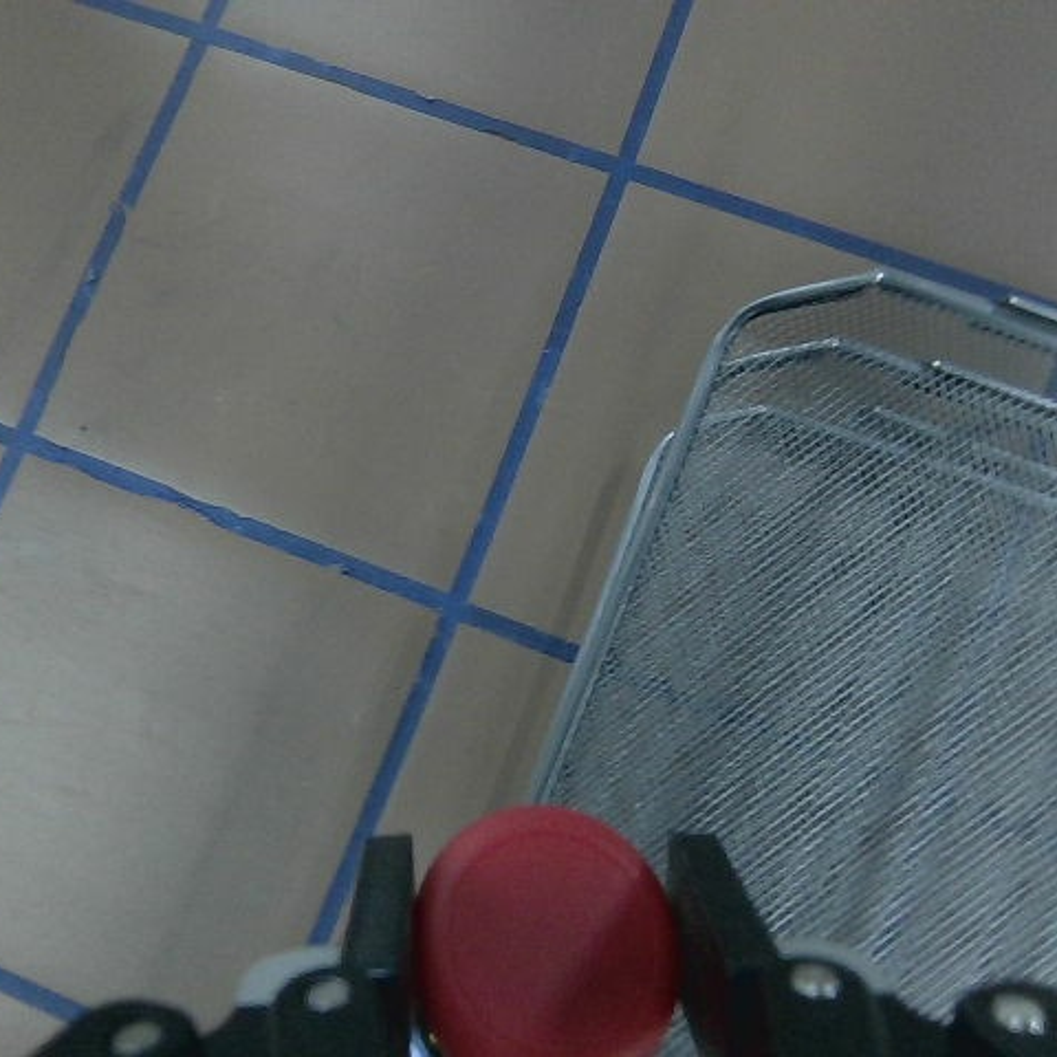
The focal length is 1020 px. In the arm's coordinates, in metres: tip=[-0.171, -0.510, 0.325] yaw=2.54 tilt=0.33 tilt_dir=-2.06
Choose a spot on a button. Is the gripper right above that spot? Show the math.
Button: pixel (542, 943)
Spot straight below the gripper: (540, 897)
Gap right in the picture ≈ 0.000 m
Gap up in the picture ≈ -0.004 m
Picture right, in the arm's axes = (cos(yaw), sin(yaw)) = (cos(2.54), sin(2.54)) = (-0.824, 0.566)
Picture up, in the arm's axes = (-sin(yaw), cos(yaw)) = (-0.566, -0.824)
Move = gap right * picture right + gap up * picture up = 0.000 * (-0.824, 0.566) + (-0.004) * (-0.566, -0.824) = (0.002, 0.003) m
Target = tip + move = (-0.171, -0.510) + (0.002, 0.003) = (-0.169, -0.507) m
Length of the move = sqrt(0.002^2 + 0.003^2) = 0.004 m
Lined up (within 0.02 m)? 0.004 < 0.02, so yes
